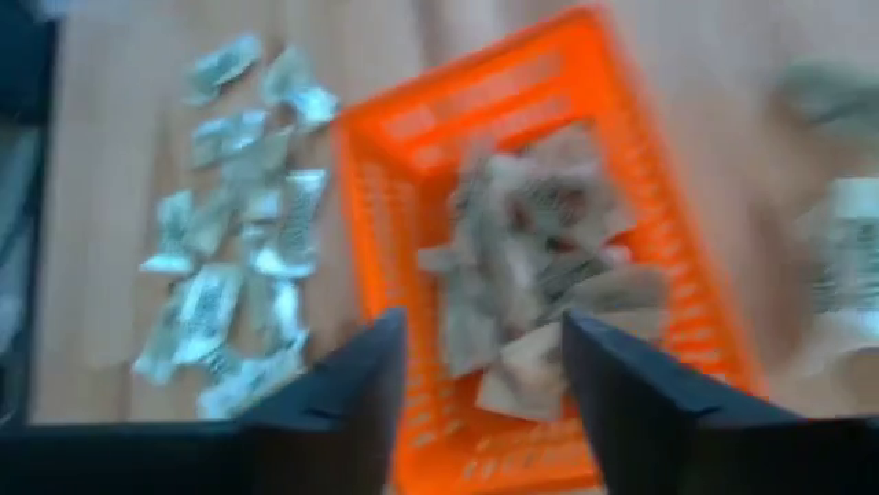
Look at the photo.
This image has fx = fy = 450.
Across the image, toward the packet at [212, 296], which way does the orange tray at [544, 81] need to go? Left or right?
A) right B) left
Answer:
B)
With respect to the picture, does the packet head down or up to reach the orange tray at [544, 81]?
A) up B) down
Answer:
A)
